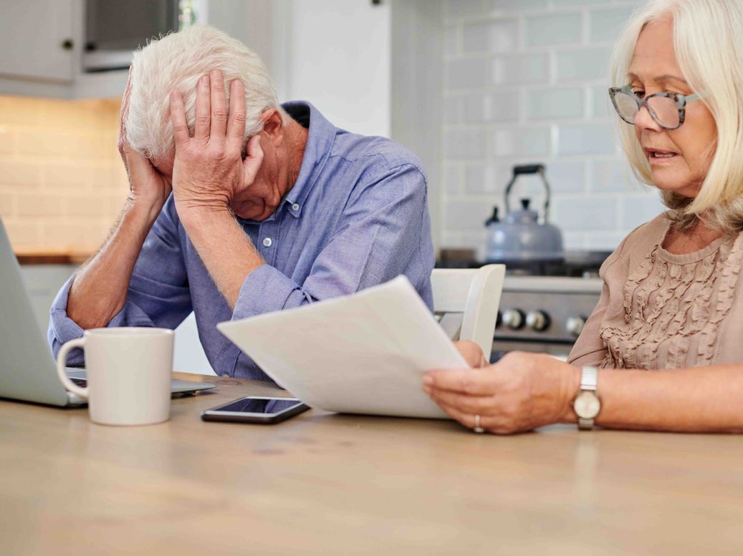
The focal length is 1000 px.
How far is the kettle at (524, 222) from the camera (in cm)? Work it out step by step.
Opposite edges: (523, 164), (523, 262)
Actual size parallel to the image plane ≈ 30.7 cm
Size in pixels = 262 − 164 = 98 px
Depth = focal length × actual size ÷ size in pixels = 1000 × 30.7 ÷ 98 = 313.3 cm
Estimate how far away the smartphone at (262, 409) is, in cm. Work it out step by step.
Opposite edges: (205, 410), (307, 410)
Actual size parallel to the image plane ≈ 11.4 cm
Size in pixels = 307 − 205 = 102 px
Depth = focal length × actual size ÷ size in pixels = 1000 × 11.4 ÷ 102 = 111.8 cm
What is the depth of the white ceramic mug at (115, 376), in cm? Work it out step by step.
Opposite edges: (58, 376), (172, 377)
Actual size parallel to the image plane ≈ 12.2 cm
Size in pixels = √((172 − 58)² + (377 − 376)²) = 114 px
Depth = focal length × actual size ÷ size in pixels = 1000 × 12.2 ÷ 114 = 107.0 cm
